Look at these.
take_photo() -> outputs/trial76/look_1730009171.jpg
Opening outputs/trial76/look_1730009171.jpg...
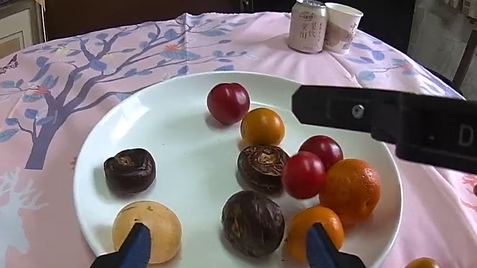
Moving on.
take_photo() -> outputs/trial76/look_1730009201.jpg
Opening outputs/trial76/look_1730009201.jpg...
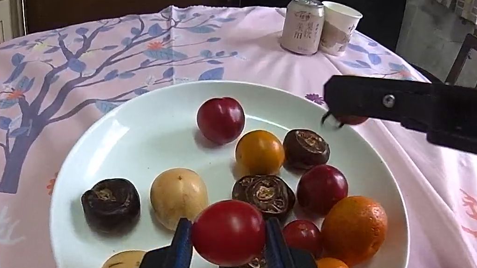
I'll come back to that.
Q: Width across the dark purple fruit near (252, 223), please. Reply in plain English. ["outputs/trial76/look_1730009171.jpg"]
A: That'd be about 1.6 inches.
